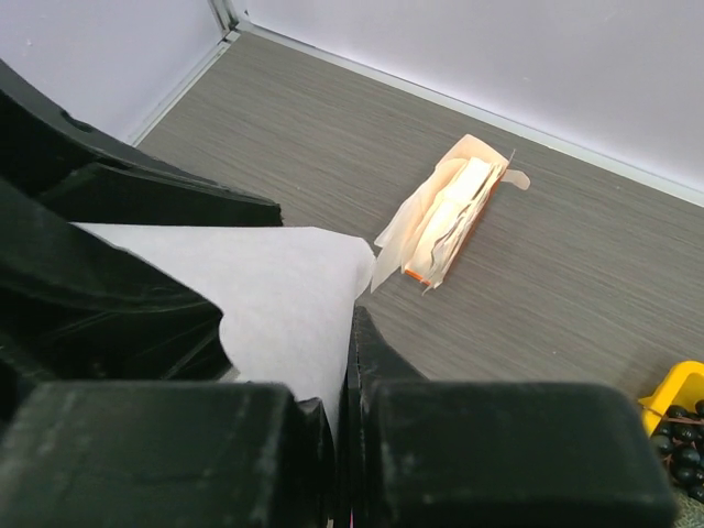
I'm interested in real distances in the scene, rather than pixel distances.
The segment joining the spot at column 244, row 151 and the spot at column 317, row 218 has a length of 6.7 inches.
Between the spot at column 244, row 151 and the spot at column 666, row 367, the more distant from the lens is the spot at column 244, row 151.
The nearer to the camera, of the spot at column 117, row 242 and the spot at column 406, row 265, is the spot at column 117, row 242.
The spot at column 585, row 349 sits 19.3 inches from the camera.
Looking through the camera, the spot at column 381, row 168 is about 24.3 inches away.
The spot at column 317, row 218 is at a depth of 23.4 inches.
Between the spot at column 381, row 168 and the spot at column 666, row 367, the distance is 16.6 inches.
